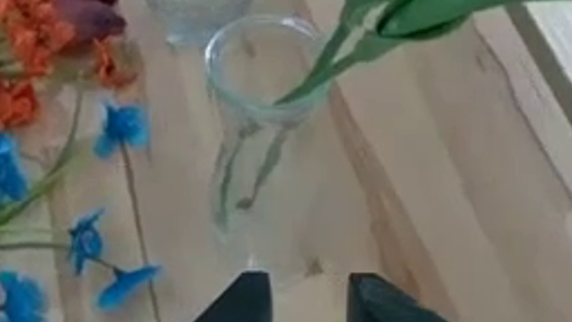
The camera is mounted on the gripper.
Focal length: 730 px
Operator: distance camera the surface at (72, 215)
[A] 7.2 inches [B] 14.8 inches [C] 21.3 inches [D] 10.3 inches
Robot: [B]
Operator: In this picture, how far from the camera is the surface at (39, 240)?
[A] 8.7 inches [B] 14.5 inches
Robot: [B]
Operator: Given the surface at (52, 314) and the surface at (351, 81), return the one closer to the camera.
[A] the surface at (52, 314) [B] the surface at (351, 81)
Robot: [A]
Operator: Quick one: depth of the surface at (472, 224)?
[A] 8.8 inches [B] 15.2 inches
Robot: [B]
Operator: What's the depth to the surface at (12, 202)?
[A] 29.2 inches [B] 14.6 inches [C] 7.3 inches
Robot: [B]
